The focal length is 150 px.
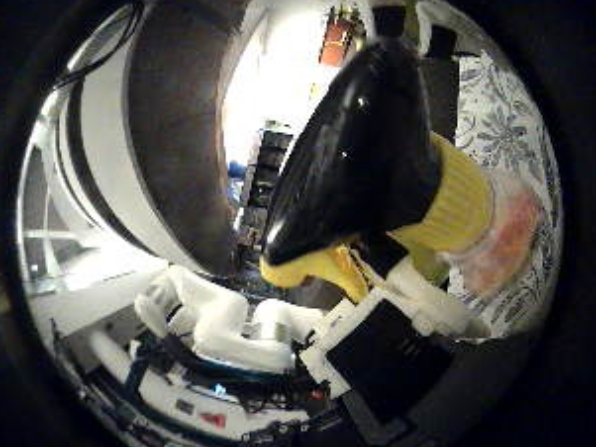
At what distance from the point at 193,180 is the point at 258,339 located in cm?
254.2

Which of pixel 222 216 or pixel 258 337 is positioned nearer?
pixel 258 337

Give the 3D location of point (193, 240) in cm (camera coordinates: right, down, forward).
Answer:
(-194.0, 31.9, 240.0)

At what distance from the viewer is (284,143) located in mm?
3403

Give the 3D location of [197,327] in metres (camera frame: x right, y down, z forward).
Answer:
(-0.195, 0.206, 0.218)

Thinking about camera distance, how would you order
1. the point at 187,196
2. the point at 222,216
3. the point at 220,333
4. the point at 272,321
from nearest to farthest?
the point at 220,333, the point at 272,321, the point at 187,196, the point at 222,216

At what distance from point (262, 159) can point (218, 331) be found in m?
3.655

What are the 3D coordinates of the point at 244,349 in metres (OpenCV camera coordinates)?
(-0.093, 0.227, 0.208)

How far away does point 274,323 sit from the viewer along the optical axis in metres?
0.280

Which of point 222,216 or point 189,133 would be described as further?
point 222,216

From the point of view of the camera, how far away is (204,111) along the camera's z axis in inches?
64.44

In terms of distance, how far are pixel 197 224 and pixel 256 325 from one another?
278.5 centimetres

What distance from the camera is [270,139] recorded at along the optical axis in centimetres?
331.0

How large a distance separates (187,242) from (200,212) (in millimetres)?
607

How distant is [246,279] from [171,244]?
152.30 inches

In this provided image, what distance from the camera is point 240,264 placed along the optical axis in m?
5.277

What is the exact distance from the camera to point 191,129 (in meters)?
1.542

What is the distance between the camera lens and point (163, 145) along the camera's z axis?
1201 millimetres

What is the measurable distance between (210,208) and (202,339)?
306.3cm

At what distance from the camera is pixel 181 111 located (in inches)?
48.22

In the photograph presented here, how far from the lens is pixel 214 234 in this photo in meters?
3.163

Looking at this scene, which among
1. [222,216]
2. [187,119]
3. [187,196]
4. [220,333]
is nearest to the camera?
[220,333]
